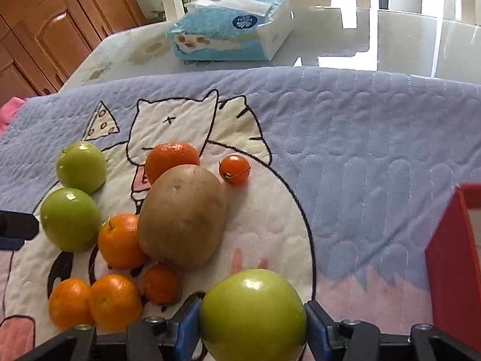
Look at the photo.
Which of the tissue pack or the green apple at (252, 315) could the wrist camera touch with a shorter straight move?

the green apple

If the items were listed from top to bottom as they appear in the image, would the tissue pack come before the kiwi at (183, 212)?

yes

